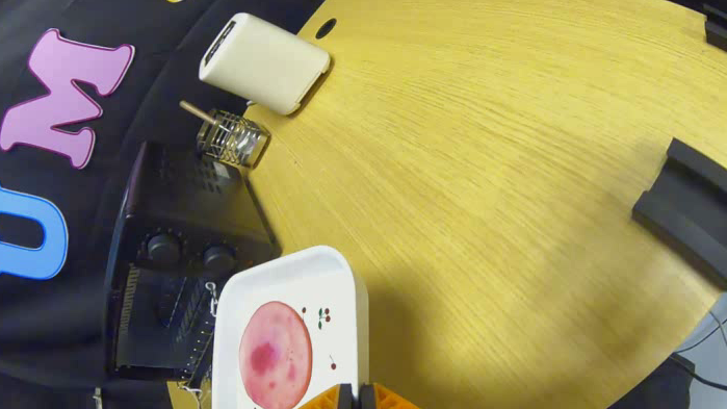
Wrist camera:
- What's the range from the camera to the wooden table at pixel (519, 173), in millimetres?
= 217
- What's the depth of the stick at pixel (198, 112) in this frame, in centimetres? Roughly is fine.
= 55
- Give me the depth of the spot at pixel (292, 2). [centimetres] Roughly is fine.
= 74
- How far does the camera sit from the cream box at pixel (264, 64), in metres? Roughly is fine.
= 0.41
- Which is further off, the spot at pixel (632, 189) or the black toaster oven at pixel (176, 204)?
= black toaster oven at pixel (176, 204)
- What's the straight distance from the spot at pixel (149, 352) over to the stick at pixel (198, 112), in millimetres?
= 481
